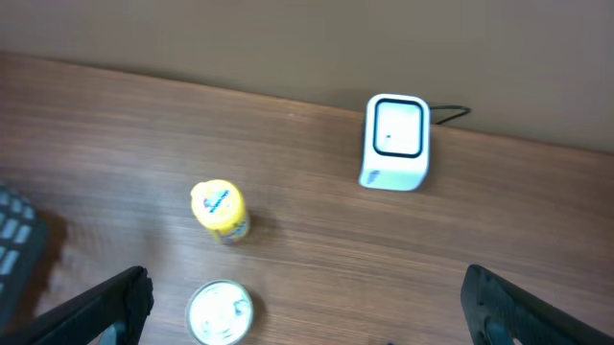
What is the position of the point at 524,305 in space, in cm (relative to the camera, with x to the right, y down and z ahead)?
(4.8, 3.0, 6.9)

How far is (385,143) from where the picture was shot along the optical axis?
0.43m

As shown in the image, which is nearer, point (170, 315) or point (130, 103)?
point (170, 315)

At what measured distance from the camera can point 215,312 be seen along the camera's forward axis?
36.0cm

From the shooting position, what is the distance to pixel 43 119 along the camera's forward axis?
51.4 centimetres

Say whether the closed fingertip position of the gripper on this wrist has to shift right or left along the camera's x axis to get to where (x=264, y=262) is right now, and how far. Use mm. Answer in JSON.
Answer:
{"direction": "left", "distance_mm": 58}

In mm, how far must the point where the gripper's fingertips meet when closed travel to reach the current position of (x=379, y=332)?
347

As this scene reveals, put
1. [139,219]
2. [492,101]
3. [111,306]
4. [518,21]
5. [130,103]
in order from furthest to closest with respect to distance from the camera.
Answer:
[130,103]
[492,101]
[139,219]
[518,21]
[111,306]

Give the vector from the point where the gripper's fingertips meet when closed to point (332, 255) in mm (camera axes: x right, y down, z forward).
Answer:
(35, 80, 334)

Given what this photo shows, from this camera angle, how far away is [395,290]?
41.1cm

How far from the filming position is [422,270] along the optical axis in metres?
0.42

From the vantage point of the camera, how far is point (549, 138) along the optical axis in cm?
53.5

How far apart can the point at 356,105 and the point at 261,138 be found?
0.18 metres

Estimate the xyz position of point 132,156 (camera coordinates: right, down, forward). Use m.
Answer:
(-0.276, -0.026, 0.487)

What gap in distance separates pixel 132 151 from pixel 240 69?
0.22 m

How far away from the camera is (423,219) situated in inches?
18.04

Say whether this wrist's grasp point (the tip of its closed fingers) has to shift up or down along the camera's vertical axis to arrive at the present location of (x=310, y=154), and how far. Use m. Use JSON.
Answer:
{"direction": "up", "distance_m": 0.063}

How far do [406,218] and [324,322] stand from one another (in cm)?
18.6

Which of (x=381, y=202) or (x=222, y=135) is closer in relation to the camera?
(x=381, y=202)

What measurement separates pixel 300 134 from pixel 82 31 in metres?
0.41

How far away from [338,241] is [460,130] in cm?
29.6

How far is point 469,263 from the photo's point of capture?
432 mm

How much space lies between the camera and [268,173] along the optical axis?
0.48 metres

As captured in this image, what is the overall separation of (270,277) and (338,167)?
7.70 inches

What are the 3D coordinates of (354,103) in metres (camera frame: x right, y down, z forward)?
(0.082, -0.124, 0.548)

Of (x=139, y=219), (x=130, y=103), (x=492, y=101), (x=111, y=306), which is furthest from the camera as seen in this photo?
(x=130, y=103)

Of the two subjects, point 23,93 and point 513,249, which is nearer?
point 513,249
